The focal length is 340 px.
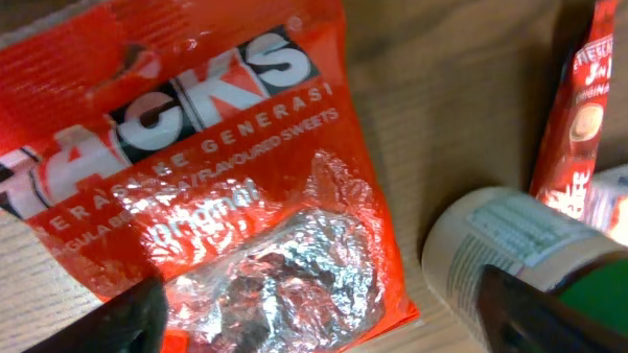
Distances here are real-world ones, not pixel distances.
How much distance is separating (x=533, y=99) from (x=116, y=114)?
0.547 feet

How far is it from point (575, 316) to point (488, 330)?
30 millimetres

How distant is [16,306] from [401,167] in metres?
0.158

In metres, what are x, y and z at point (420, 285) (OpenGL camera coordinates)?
(0.056, -0.057, -0.177)

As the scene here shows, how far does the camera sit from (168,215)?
0.322 feet

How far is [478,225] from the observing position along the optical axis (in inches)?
5.76

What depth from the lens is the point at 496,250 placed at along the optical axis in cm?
13.4

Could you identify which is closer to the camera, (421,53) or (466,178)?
(421,53)

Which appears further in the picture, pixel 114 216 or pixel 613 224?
pixel 613 224

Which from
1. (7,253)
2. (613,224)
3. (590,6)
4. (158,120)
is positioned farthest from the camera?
(613,224)

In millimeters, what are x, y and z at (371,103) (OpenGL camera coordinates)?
(22, 28, -132)

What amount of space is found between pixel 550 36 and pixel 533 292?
0.400 feet

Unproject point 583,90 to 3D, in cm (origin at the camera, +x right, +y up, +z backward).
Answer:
(11.7, 3.7, -14.5)

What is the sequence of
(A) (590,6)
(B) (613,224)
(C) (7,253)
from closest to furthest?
(C) (7,253), (A) (590,6), (B) (613,224)

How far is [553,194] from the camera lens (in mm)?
162

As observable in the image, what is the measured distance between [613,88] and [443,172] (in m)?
0.097

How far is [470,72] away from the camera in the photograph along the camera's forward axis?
0.140 m

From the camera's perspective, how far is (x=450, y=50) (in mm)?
134

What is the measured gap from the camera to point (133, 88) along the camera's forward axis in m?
0.096

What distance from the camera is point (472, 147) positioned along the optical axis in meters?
0.154

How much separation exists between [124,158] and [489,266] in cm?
10.4

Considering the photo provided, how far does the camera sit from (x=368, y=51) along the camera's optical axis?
12.5cm

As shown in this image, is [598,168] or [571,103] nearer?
[571,103]
